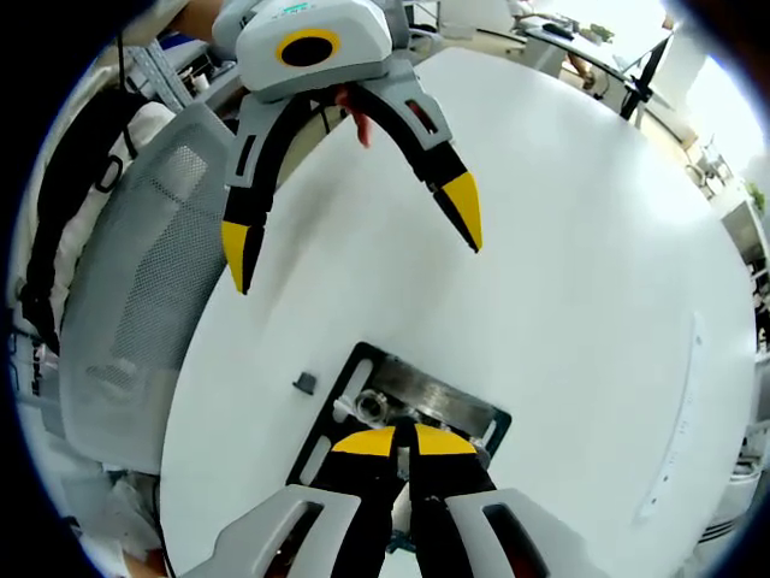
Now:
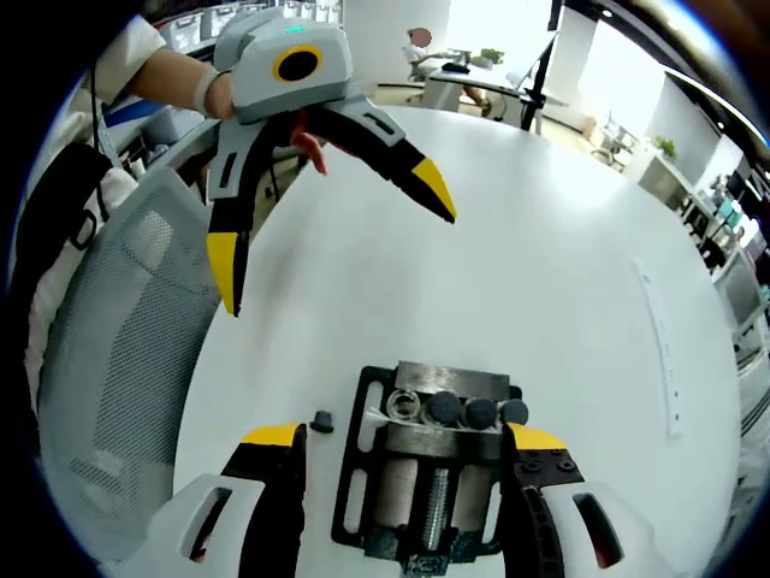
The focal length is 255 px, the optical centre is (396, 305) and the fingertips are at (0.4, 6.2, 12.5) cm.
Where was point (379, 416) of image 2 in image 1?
[347, 407]
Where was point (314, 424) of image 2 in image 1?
[298, 384]
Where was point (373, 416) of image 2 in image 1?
[341, 405]
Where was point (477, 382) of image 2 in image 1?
[459, 407]
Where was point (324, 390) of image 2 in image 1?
[319, 351]
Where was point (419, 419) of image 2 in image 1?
[385, 422]
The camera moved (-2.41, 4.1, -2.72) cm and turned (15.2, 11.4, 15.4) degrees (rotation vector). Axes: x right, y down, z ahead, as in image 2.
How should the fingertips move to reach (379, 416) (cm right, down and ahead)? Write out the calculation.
Same point in image 1: (347, 407)
Lens distortion: small
With the camera's turn undone = (347, 407) rotated by (-15.2, -11.4, -15.4) degrees = (325, 526)
Disparity in y = 526 - 416 = 110 px
Pixels from centre = 526 - 305 = 221 px
Depth = (focal length * move down - pixels from centre * move ahead) / disparity = (255 * 4.1 - 221 * (-2.72)) / 110 = (1045.5 - (-601.12)) / 110 = 1646.62 / 110 = 15.0 cm
Right of the camera: about -1.1 cm
Down from the camera: about 7.0 cm
From the fingertips = (right, down, depth) - fingertips = (-1.1, 7.0, 15.0) - (0.4, 6.2, 12.5) = (-1.5, 0.8, 2.5) cm
Would closing now pinch that exact spot? no
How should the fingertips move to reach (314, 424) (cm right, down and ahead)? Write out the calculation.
Same point in image 1: (298, 384)
Lens distortion: significant, but it mostly cancels in the depth
With the camera's turn undone = (298, 384) rotated by (-15.2, -11.4, -15.4) degrees = (256, 520)
Disparity in y = 520 - 424 = 96 px
Pixels from centre = 520 - 305 = 215 px
Depth = (focal length * move down - pixels from centre * move ahead) / disparity = (255 * 4.1 - 215 * (-2.72)) / 96 = (1045.5 - (-584.8)) / 96 = 1630.3 / 96 = 17.0 cm
Right of the camera: about -6.3 cm
Down from the camera: about 8.9 cm
From the fingertips = (right, down, depth) - fingertips = (-6.3, 8.9, 17.0) - (0.4, 6.2, 12.5) = (-6.7, 2.7, 4.5) cm
Would closing now pinch that exact spot? no
